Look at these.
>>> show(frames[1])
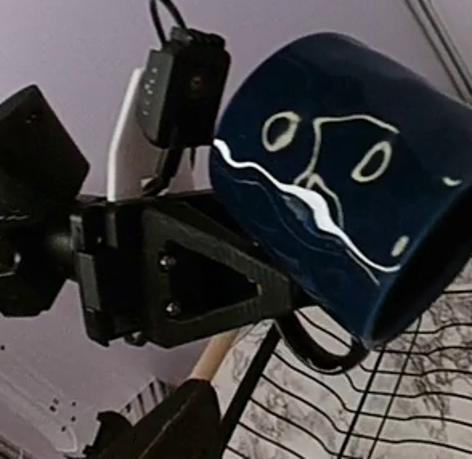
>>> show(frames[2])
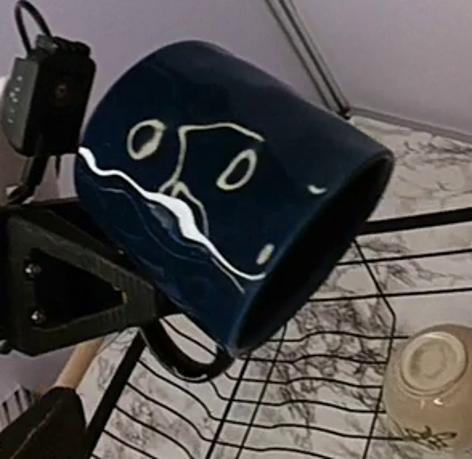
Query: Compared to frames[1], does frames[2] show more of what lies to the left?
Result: no
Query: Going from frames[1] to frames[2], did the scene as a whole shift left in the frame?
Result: yes
